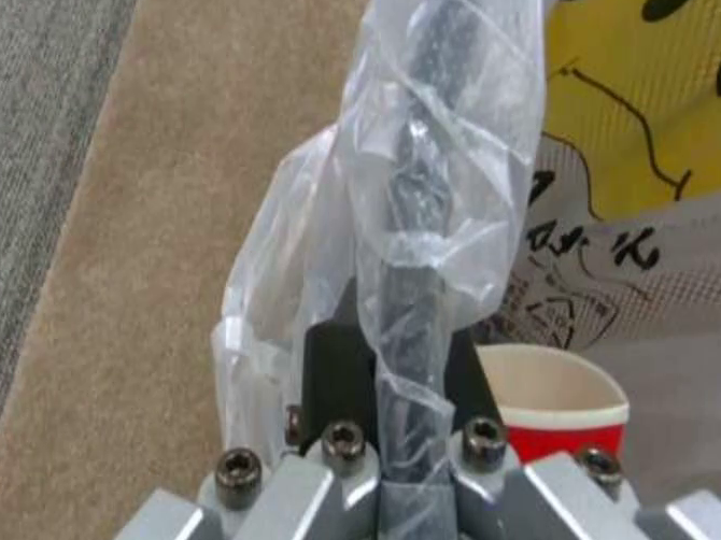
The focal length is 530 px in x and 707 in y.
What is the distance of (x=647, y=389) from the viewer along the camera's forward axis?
246 millimetres

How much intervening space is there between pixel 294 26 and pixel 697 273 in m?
0.45

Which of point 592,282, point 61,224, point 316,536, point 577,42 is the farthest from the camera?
point 61,224

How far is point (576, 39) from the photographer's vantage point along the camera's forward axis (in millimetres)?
189

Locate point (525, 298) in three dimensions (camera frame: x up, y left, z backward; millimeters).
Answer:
(-11, -84, -275)

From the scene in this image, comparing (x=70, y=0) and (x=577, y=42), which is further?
(x=70, y=0)

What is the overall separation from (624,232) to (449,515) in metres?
0.16

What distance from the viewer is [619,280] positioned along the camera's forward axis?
0.24 metres

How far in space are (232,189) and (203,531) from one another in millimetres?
410

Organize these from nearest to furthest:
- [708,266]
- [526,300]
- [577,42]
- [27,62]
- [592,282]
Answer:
[577,42] → [708,266] → [592,282] → [526,300] → [27,62]

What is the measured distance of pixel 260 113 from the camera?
0.51 metres

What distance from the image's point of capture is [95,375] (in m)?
0.38

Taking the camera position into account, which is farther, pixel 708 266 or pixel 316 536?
pixel 708 266

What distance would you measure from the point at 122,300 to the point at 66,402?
73mm

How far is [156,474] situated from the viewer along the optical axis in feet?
1.19

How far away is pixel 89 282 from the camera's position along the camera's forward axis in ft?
1.35

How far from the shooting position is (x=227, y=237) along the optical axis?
45.0 centimetres

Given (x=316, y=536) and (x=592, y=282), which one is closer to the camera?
(x=316, y=536)

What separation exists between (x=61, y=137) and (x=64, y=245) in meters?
0.09

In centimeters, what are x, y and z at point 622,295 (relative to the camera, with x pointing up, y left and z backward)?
(-0.9, -11.6, -24.0)

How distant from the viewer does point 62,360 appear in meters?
0.38

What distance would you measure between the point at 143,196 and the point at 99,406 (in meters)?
0.15

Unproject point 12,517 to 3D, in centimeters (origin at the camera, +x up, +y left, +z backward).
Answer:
(-12.6, 23.7, -33.4)
